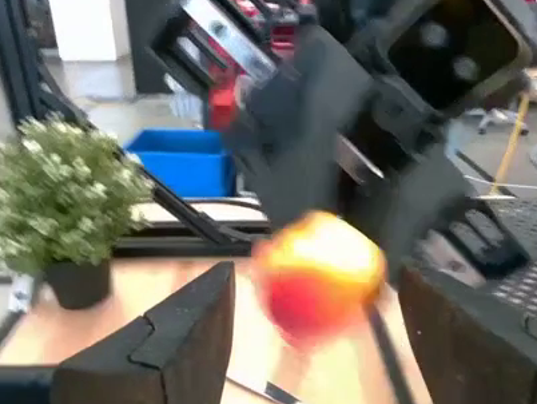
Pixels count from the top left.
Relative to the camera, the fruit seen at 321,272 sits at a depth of 10 cm.
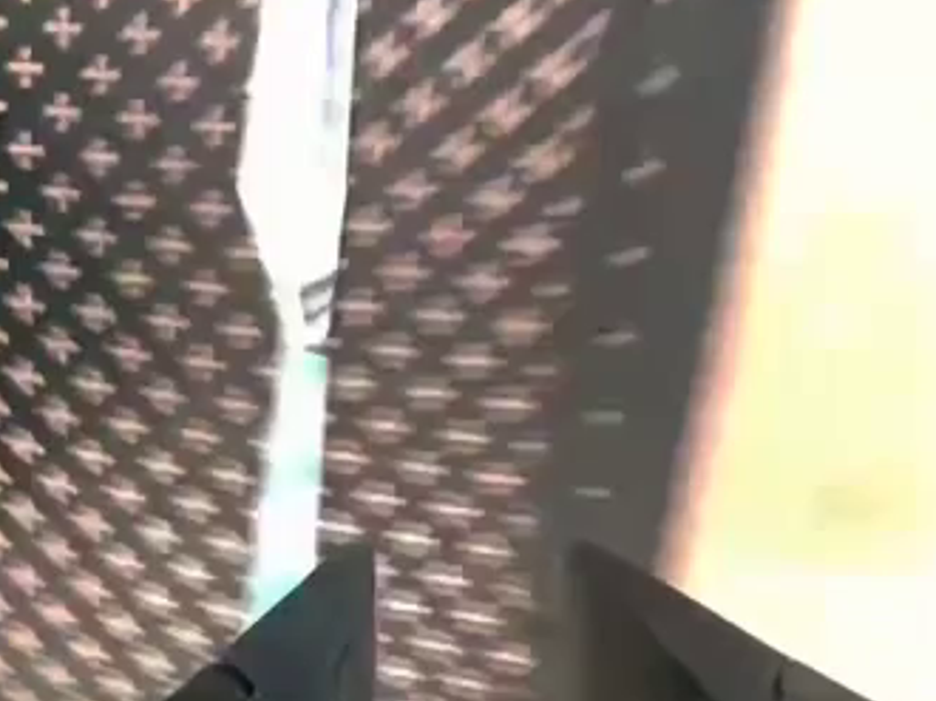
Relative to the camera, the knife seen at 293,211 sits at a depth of 17 cm.
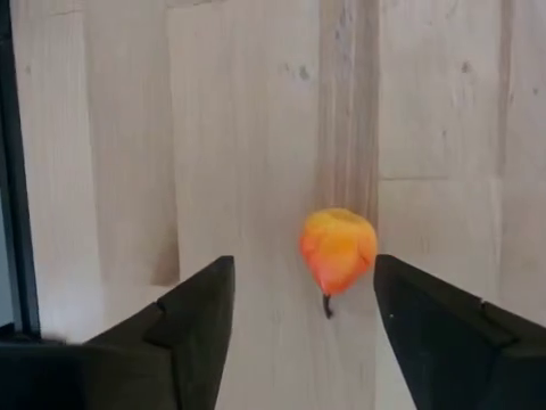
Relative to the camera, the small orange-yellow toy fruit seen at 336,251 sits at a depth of 14 cm.
